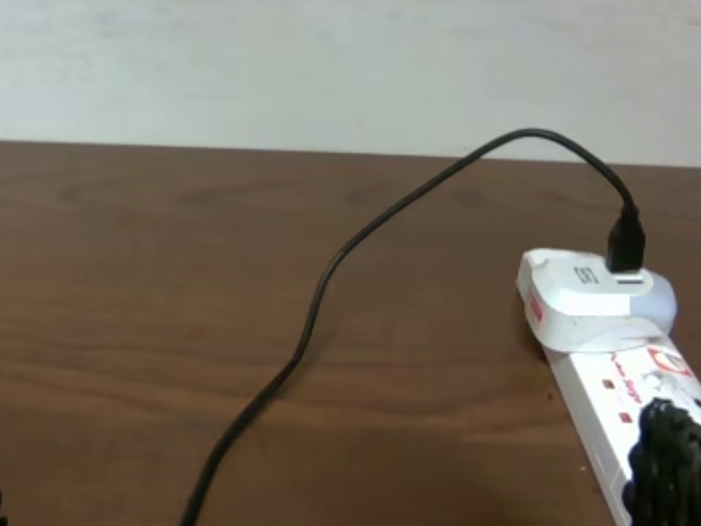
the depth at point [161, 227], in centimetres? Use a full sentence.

Point [161, 227] lies at roughly 48.7 cm from the camera.

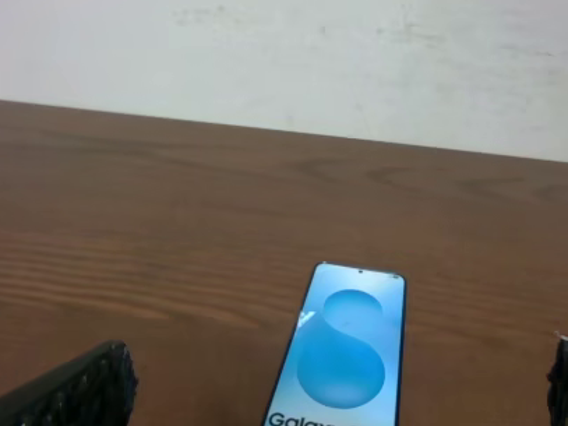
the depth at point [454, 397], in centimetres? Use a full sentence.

Point [454, 397] lies at roughly 27.1 cm from the camera.

